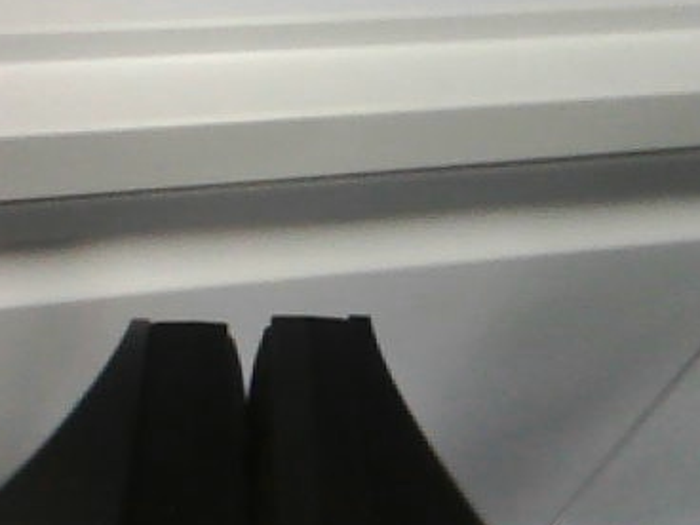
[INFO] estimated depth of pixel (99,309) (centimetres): 26.4
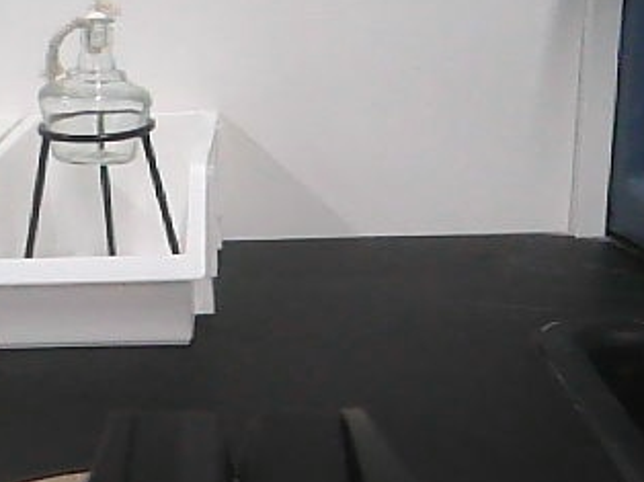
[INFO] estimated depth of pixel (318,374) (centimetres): 61.7
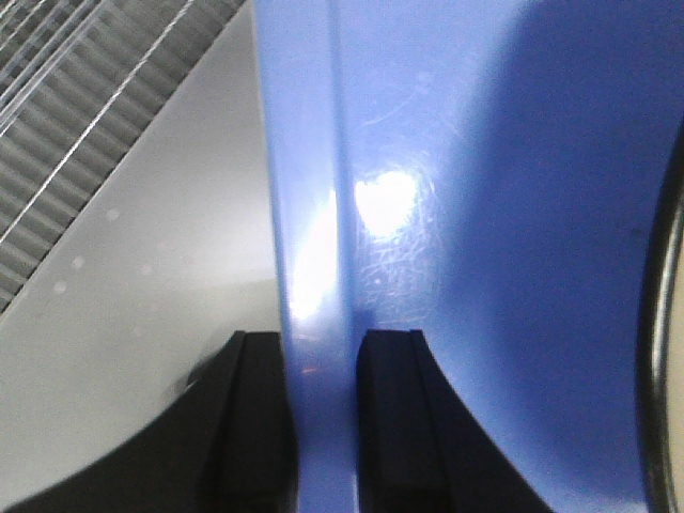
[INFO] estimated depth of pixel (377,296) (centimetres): 15.4
